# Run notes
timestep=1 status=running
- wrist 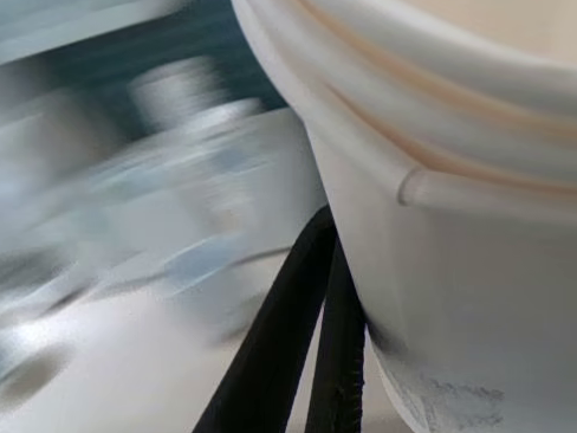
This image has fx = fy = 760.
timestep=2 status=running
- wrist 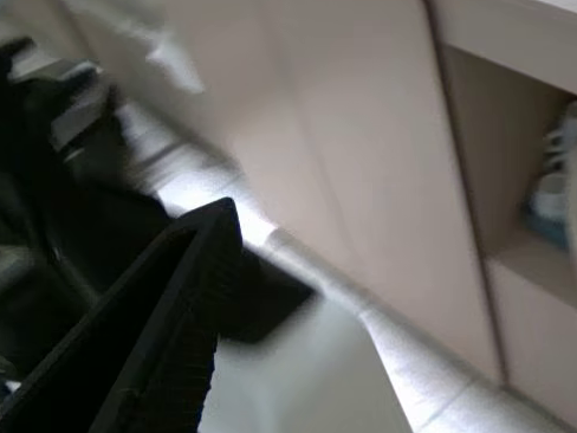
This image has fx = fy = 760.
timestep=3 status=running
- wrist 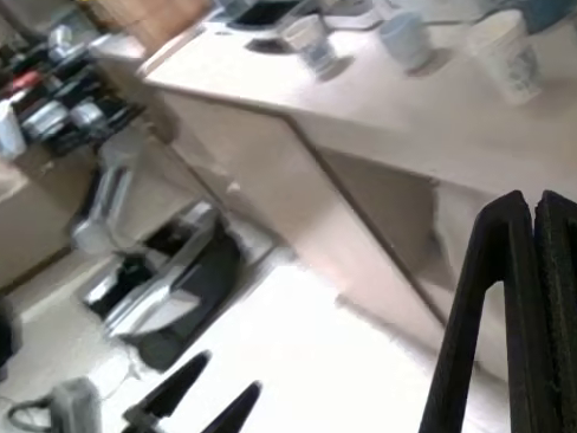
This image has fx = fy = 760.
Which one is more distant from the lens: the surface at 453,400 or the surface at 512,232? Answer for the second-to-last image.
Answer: The surface at 453,400.
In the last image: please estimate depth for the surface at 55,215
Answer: 157.2 inches.
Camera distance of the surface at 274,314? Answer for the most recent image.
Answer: 110.7 inches.
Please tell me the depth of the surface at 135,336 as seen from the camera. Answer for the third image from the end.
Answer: 33.1 inches.
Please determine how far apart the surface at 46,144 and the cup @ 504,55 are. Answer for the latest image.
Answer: 112.1 inches.
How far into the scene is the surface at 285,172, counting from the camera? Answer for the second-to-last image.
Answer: 64.9 inches.
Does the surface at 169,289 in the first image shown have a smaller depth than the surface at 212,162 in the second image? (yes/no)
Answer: Yes.
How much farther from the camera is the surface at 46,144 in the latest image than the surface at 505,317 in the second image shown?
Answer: 88.8 inches.
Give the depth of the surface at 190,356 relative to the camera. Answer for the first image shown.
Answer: 30.3 inches.
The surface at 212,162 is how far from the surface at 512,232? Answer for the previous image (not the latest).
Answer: 51.9 inches.
